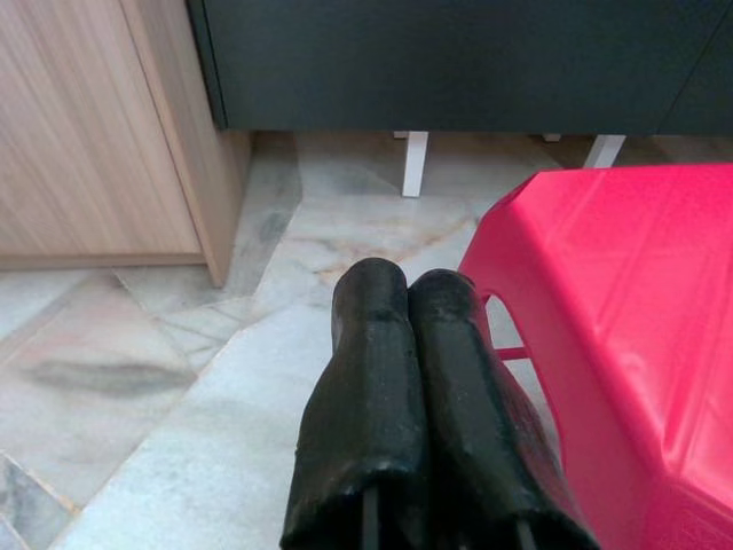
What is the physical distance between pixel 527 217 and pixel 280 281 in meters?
0.593

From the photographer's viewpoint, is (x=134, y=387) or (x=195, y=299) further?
(x=195, y=299)

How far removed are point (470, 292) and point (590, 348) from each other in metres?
0.195

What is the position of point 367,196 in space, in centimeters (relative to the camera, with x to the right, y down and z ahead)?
(-0.9, -17.2, 103.0)

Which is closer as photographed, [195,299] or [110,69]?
[110,69]

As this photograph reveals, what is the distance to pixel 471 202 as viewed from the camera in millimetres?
1033

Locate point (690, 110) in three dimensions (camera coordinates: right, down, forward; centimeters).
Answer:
(55.8, -28.7, 81.0)

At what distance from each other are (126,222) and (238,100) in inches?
10.23

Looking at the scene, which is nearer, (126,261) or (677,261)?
(677,261)

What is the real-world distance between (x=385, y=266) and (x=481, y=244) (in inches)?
11.94

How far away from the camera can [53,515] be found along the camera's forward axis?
582 millimetres

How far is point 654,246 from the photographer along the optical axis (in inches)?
11.97

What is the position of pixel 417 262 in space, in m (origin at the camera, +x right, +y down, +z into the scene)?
(0.089, -0.022, 0.897)

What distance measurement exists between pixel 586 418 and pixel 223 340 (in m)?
0.622

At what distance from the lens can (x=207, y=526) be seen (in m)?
0.580

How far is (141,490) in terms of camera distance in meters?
0.605

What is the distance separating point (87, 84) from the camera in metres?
0.547

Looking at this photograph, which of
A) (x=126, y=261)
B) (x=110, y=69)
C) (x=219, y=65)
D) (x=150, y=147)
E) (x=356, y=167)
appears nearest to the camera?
(x=110, y=69)

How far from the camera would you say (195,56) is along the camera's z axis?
0.676m

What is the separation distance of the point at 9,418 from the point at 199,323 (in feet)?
0.938

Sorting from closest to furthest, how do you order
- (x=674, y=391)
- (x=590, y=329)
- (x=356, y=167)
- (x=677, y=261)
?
(x=674, y=391) < (x=590, y=329) < (x=677, y=261) < (x=356, y=167)

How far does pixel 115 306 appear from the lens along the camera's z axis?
2.613ft

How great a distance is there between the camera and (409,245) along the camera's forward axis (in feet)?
3.049
